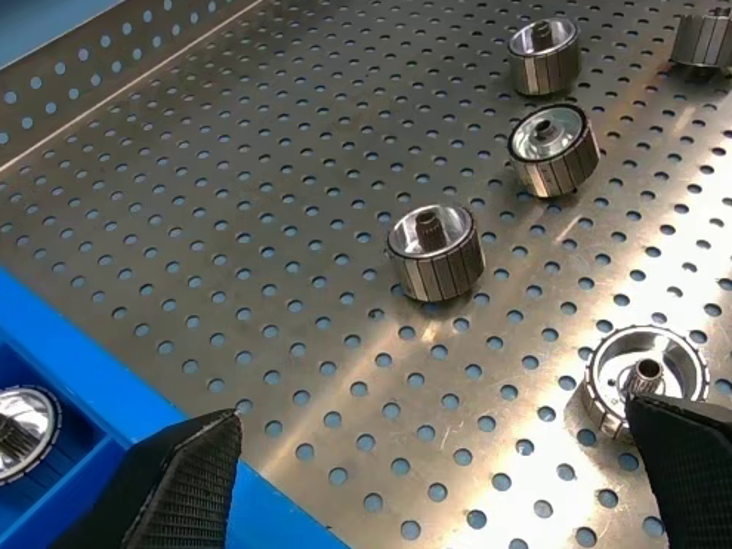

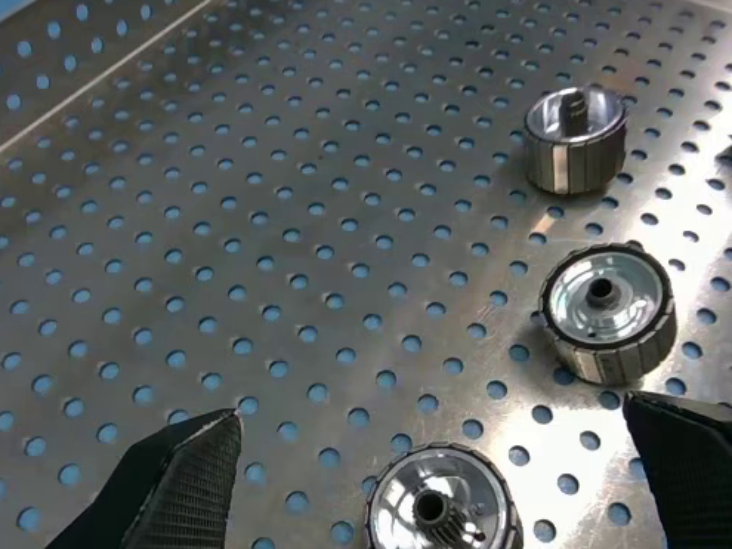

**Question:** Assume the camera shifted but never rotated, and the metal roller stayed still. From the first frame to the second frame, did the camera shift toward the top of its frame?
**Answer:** yes

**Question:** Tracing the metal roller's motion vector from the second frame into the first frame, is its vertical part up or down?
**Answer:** up

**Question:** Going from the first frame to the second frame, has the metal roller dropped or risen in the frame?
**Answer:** dropped

